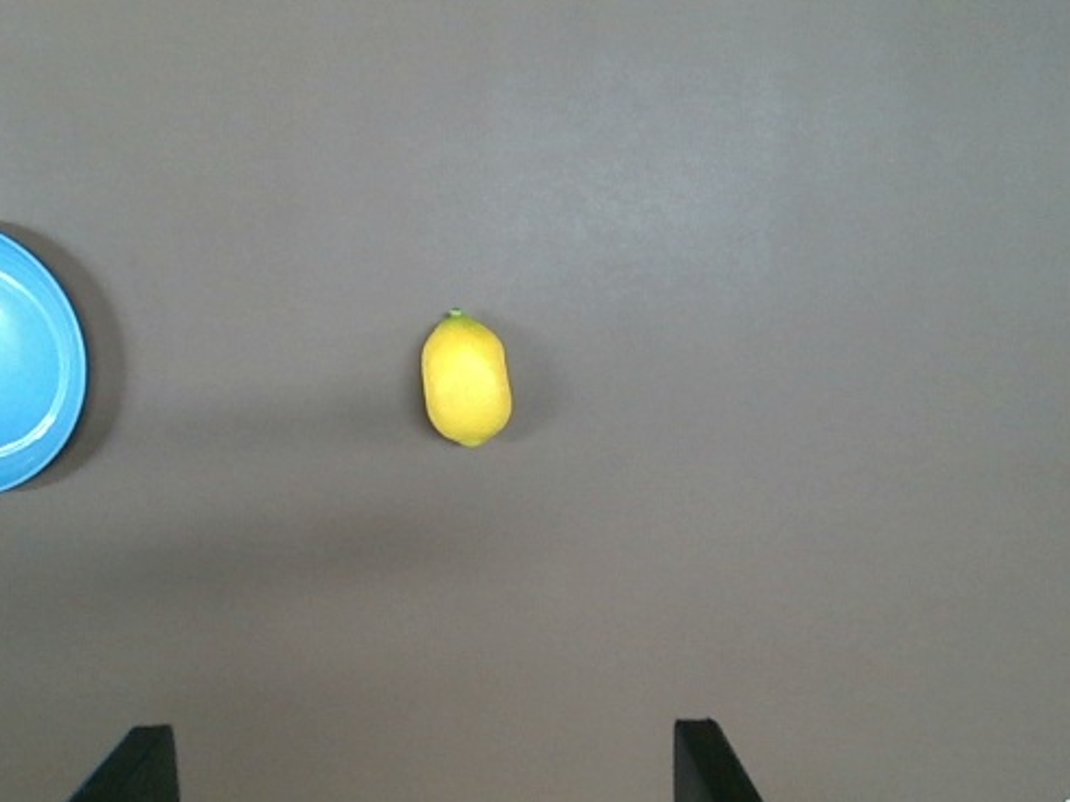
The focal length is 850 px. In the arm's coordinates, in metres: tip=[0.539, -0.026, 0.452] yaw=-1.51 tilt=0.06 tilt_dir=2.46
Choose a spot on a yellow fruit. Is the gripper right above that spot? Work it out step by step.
Yellow fruit: pixel (461, 357)
Spot straight below the gripper: (484, 420)
Error right in the picture ≈ -0.013 m
Error up in the picture ≈ 0.042 m
Picture right, in the arm's axes = (cos(yaw), sin(yaw)) = (cos(-1.51), sin(-1.51)) = (0.061, -0.998)
Picture up, in the arm's axes = (-sin(yaw), cos(yaw)) = (0.998, 0.061)
Move = error right × picture right + error up × picture up = -0.013 × (0.061, -0.998) + 0.042 × (0.998, 0.061) = (0.041, 0.016) m
New position = tip + move = (0.539, -0.026) + (0.041, 0.016) = (0.580, -0.010) m
Distance to move = √(0.041² + 0.016²) = 0.044 m
Lined up (within 0.02 m)? 0.044 ≥ 0.02, so no
